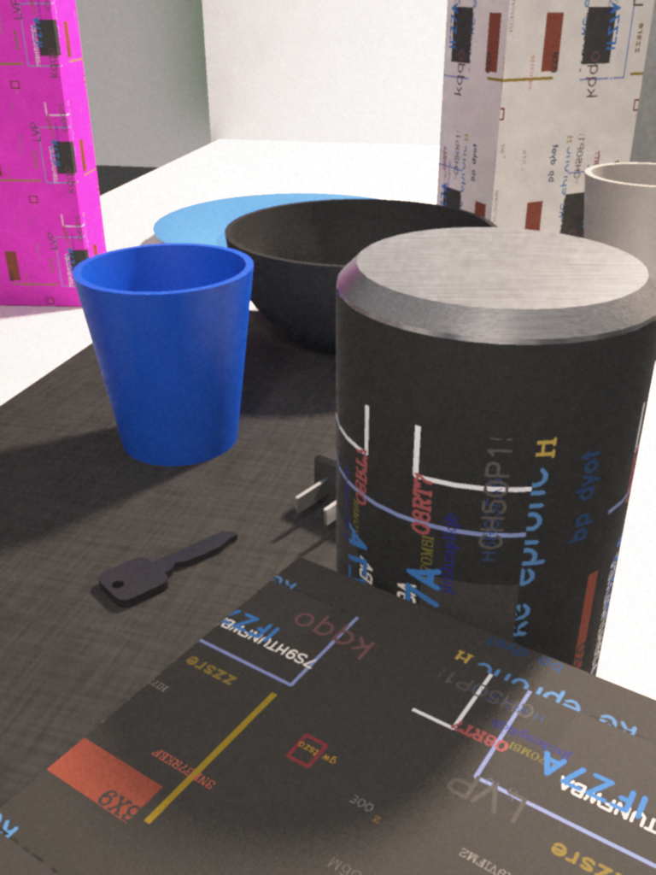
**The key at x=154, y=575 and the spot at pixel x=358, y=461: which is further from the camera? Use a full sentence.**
Of the key at x=154, y=575 and the spot at pixel x=358, y=461, the camera is farther from the key at x=154, y=575.

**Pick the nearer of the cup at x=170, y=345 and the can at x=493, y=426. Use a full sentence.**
Comparing the cup at x=170, y=345 with the can at x=493, y=426, the nearer to the camera is the can.

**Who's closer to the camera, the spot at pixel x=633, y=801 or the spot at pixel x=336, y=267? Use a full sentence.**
Weighing the spot at pixel x=633, y=801 against the spot at pixel x=336, y=267 for camera distance, the nearer is the spot at pixel x=633, y=801.

